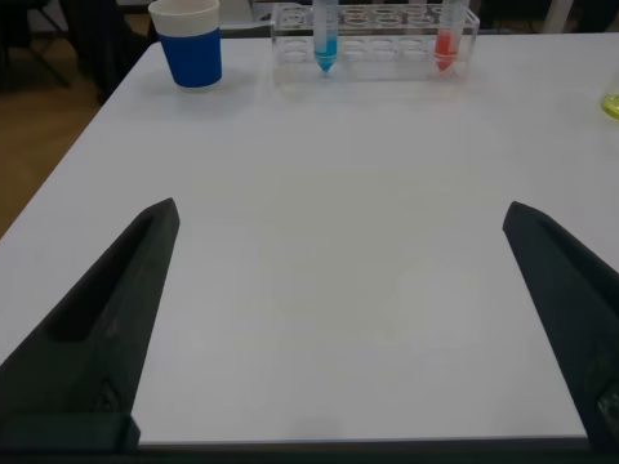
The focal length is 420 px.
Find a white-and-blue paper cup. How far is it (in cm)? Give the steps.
Position in the image: (185, 18)
Edge pixels: (163, 45), (219, 45)
Span in the image = 219 - 163 = 56 px
Real span: about 6.2 cm
Depth = focal length * real span / span in the image = 420 * 6.2 / 56 = 46.5 cm
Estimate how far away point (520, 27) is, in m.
2.736
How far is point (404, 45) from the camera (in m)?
0.548
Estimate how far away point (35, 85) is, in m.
2.214
